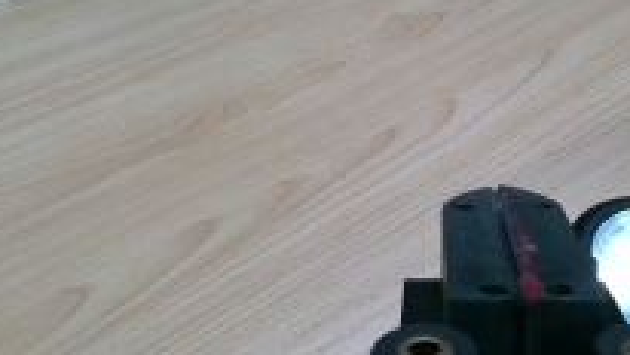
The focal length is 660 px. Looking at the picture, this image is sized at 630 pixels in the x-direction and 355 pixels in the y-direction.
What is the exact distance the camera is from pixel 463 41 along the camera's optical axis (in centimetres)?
32.7

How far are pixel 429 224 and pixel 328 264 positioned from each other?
0.04 metres

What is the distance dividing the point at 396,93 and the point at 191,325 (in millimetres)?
140

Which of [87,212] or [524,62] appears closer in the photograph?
[87,212]

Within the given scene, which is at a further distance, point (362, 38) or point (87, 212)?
point (362, 38)

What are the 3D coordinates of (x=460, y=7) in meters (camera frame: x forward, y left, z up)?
(0.352, -0.078, 0.091)

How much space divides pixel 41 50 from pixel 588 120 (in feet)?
0.88

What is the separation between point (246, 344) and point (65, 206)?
4.02 inches

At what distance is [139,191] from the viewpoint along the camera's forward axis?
27.4 cm

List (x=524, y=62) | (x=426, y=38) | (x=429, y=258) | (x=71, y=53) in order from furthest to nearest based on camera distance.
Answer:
(x=71, y=53)
(x=426, y=38)
(x=524, y=62)
(x=429, y=258)

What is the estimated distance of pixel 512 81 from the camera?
29.9 cm

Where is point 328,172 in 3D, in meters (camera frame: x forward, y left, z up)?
(0.269, -0.006, 0.002)

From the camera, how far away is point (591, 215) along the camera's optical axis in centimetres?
12.4

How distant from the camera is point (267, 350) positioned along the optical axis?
0.21m

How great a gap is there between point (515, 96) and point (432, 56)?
0.162 ft

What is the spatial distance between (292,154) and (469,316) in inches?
8.11

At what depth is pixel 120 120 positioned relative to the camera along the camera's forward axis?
0.31 m

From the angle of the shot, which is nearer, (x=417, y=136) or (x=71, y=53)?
(x=417, y=136)

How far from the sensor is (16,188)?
285 mm

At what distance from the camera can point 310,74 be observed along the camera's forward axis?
320 mm

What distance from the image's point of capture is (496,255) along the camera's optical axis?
87 mm

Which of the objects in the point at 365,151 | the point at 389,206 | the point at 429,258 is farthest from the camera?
the point at 365,151

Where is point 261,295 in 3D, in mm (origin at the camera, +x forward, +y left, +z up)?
(229, 17, -40)
